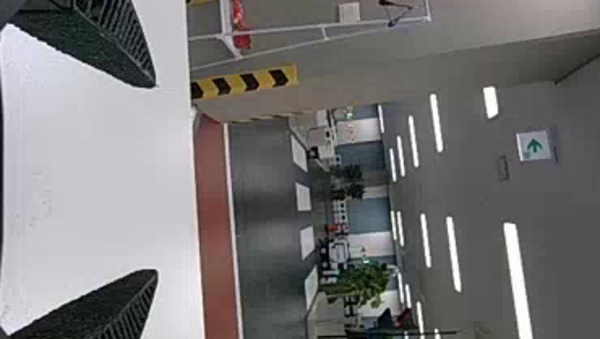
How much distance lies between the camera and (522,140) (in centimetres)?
283.5

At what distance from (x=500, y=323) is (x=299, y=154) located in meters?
5.045

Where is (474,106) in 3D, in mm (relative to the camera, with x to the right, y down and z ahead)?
(2228, -809, 4518)

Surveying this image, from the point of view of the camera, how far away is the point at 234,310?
9.532 ft

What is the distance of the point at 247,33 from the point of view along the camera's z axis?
6.258ft

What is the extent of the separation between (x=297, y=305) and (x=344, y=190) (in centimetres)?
529.3

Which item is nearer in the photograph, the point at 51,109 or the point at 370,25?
the point at 51,109

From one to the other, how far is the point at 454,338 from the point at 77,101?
762.9 centimetres

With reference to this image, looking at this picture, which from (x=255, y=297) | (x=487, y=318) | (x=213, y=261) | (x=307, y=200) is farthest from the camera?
(x=307, y=200)

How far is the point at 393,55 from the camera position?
2110mm

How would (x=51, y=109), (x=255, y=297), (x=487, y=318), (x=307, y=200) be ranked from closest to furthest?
(x=51, y=109) < (x=255, y=297) < (x=487, y=318) < (x=307, y=200)

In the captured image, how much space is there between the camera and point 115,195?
40.9 centimetres

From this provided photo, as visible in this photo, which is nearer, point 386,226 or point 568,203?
point 568,203

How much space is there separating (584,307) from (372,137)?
25.975 ft

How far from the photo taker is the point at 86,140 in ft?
1.225

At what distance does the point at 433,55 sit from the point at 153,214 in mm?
2030

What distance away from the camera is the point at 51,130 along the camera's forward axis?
331mm

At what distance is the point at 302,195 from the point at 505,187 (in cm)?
468.2

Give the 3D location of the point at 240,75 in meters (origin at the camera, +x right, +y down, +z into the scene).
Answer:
(-0.378, -0.599, 2.251)

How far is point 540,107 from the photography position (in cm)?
297.0

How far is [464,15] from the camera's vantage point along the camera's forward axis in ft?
6.770

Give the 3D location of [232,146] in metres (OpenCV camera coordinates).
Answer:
(-0.647, -0.217, 3.385)

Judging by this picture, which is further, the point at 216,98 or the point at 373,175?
the point at 373,175
